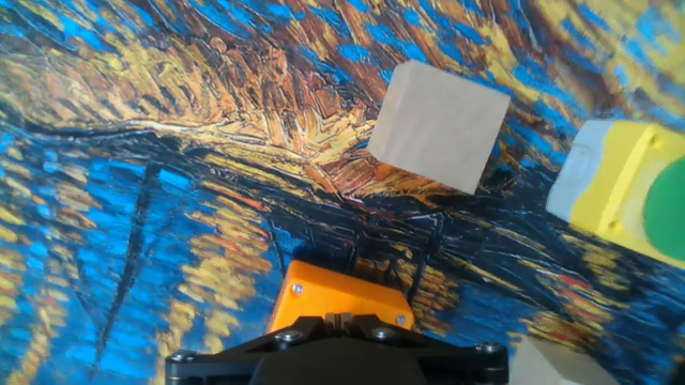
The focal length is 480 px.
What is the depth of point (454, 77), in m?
0.262
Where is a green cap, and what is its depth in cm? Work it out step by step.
Pixel: (665, 204)
Edge pixels: (664, 170), (664, 253)
Apparent size = 253 - 170 = 83 px
Real size ≈ 4.8 cm
Depth = focal length × real size / apparent size = 480 × 4.8 / 83 = 27.8 cm
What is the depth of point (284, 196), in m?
0.327
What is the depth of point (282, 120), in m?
0.314
